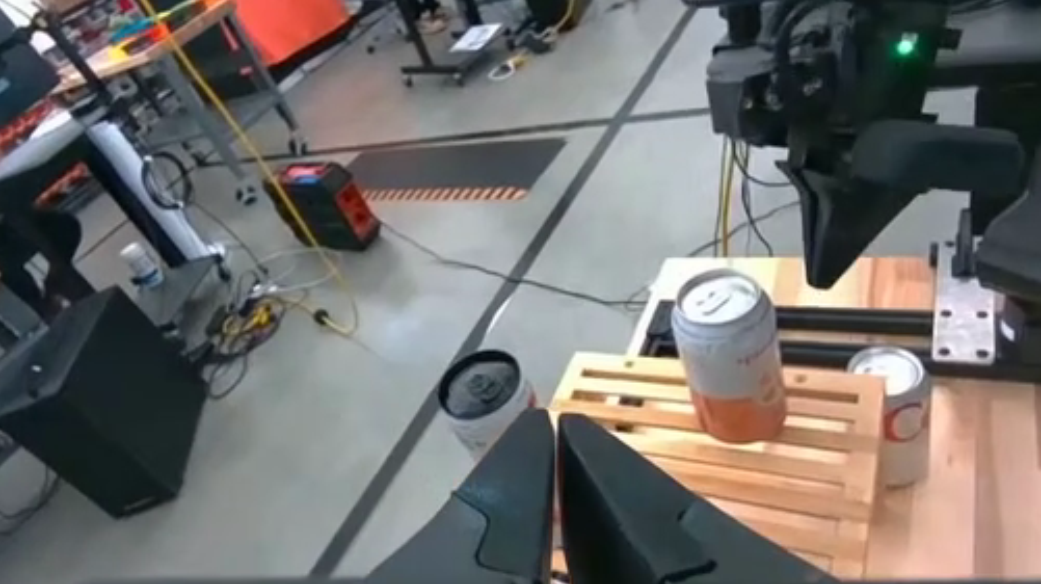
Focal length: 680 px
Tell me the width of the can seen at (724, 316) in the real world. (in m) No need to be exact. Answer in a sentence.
The can seen at (724, 316) is roughly 0.06m across.

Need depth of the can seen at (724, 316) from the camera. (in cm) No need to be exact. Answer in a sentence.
The z-distance from the camera to the can seen at (724, 316) is 44cm.

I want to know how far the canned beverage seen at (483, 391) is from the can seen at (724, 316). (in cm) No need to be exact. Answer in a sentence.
A straight line from the canned beverage seen at (483, 391) to the can seen at (724, 316) would be 16cm long.

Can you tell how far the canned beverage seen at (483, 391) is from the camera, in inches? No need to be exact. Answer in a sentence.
From where the picture was taken, the canned beverage seen at (483, 391) is about 16in away.

